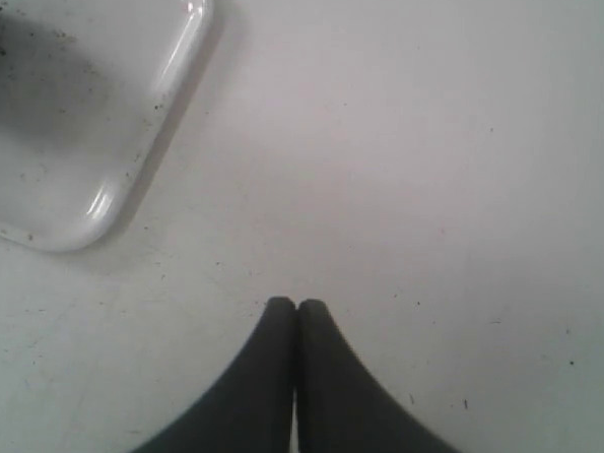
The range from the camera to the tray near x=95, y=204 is 28 cm.
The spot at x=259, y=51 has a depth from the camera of 32 cm.
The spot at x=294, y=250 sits 30 cm from the camera.
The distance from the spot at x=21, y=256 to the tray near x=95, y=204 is 5 cm.
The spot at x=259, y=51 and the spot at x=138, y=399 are 22 cm apart.
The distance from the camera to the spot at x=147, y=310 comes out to 28 cm.
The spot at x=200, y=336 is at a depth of 29 cm.
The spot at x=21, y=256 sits 27 cm from the camera.
